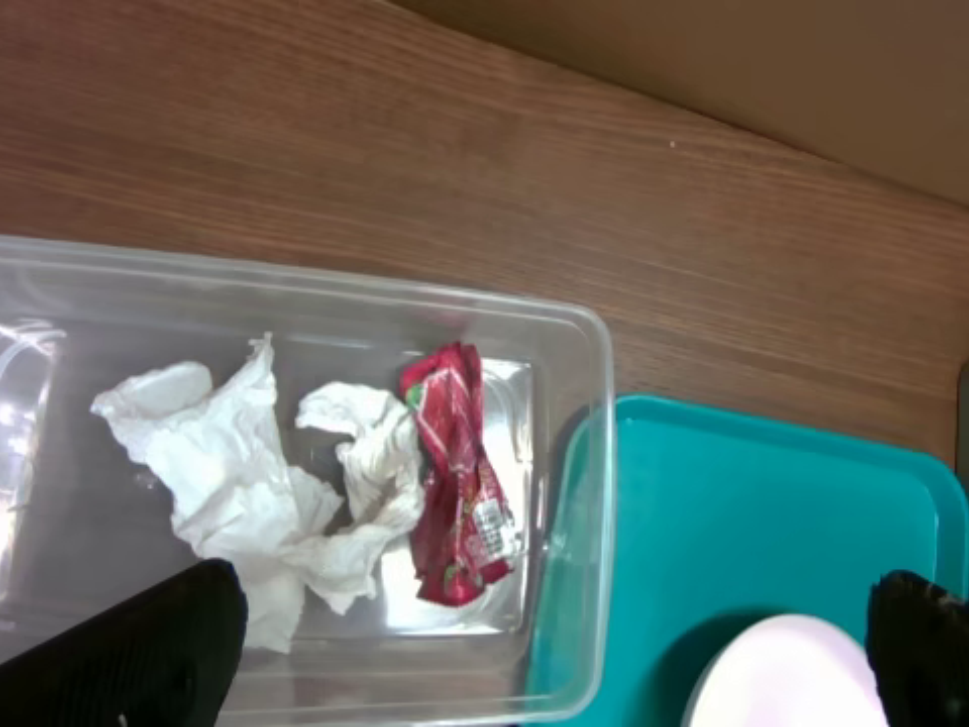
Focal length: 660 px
Question: How far across, left or right, is the red wrapper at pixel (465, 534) from the jaws, in cm? Answer in JSON. Use signs: + is right.
Answer: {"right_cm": -5.0}

Question: What's the camera depth reading for the red wrapper, in cm? Answer in JSON.
Answer: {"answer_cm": 34.4}

